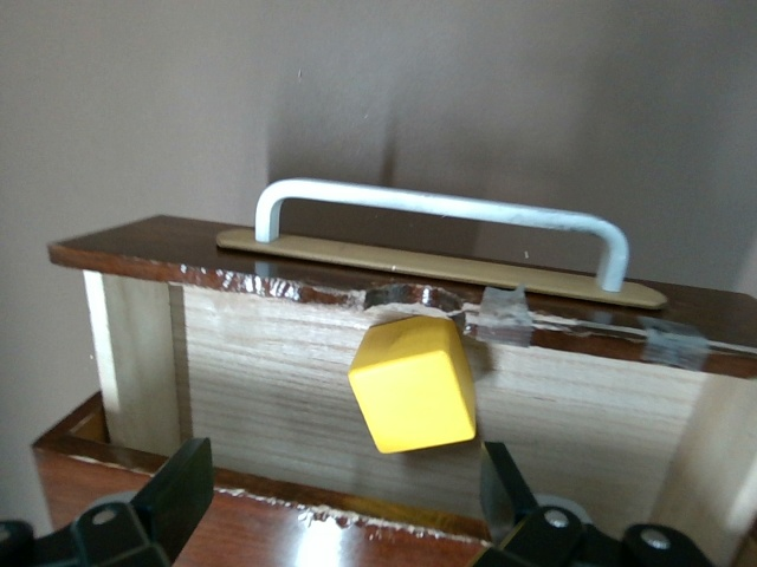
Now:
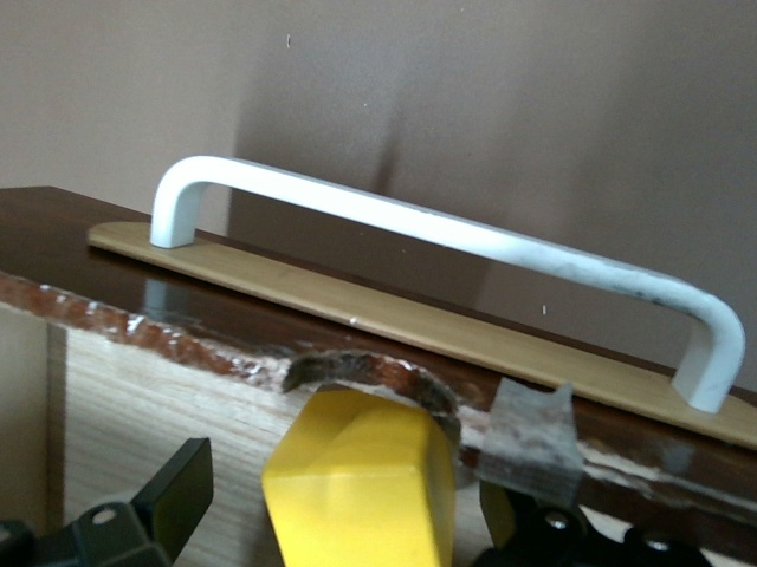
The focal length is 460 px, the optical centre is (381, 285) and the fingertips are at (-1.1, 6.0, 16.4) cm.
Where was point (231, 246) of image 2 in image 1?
[305, 236]
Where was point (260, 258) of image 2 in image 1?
[325, 240]
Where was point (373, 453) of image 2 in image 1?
[417, 349]
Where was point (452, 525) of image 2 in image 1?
[473, 395]
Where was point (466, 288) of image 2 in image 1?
[462, 244]
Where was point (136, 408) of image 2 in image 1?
[240, 362]
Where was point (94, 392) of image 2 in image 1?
[208, 356]
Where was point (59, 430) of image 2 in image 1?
[185, 388]
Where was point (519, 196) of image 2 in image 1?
[485, 176]
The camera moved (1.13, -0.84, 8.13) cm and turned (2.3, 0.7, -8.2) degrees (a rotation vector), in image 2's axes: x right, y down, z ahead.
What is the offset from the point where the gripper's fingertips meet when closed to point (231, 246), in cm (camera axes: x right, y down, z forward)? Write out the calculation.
Same point in image 1: (305, 236)
Lens distortion: small
Without the rotation = (305, 236) rotated by (-2.3, -0.7, 8.2) degrees = (306, 244)
Parallax in x = 306 - 231 = 75 px
Pixels from centre = 306 - 381 = -75 px
Depth = (focal length · move right - pixels from centre · move ahead) / parallax = (460 · 1.13 - (-75) · 8.13) / 75 = (519.8 - (-609.75)) / 75 = 1129.55 / 75 = 15.1 cm
Right of the camera = (x - centre x) · depth / focal length = (231 - 381) · 15.1 / 460 = -4.9 cm
Down from the camera = (y - centre y) · depth / focal length = (246 - 285) · 15.1 / 460 = -1.3 cm
From the fingertips = (right, down, depth) - fingertips = (-4.9, -1.3, 15.1) - (-1.1, 6.0, 16.4) = (-3.8, -7.3, -1.3) cm
If I closed now, would that point be between the fingertips? no
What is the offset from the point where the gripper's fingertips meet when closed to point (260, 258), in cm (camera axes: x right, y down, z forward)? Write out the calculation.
Same point in image 1: (325, 240)
Lens distortion: small
Without the rotation = (325, 240) rotated by (-2.3, -0.7, 8.2) degrees = (325, 251)
Parallax in x = 325 - 260 = 65 px
Pixels from centre = 325 - 381 = -56 px
Depth = (focal length · move right - pixels from centre · move ahead) / parallax = (460 · 1.13 - (-56) · 8.13) / 65 = (519.8 - (-455.28)) / 65 = 975.08 / 65 = 15.0 cm
Right of the camera = (x - centre x) · depth / focal length = (260 - 381) · 15.0 / 460 = -3.9 cm
Down from the camera = (y - centre y) · depth / focal length = (258 - 285) · 15.0 / 460 = -0.9 cm
From the fingertips = (right, down, depth) - fingertips = (-3.9, -0.9, 15.0) - (-1.1, 6.0, 16.4) = (-2.8, -6.9, -1.4) cm
If I closed now, would that point be between the fingertips? no
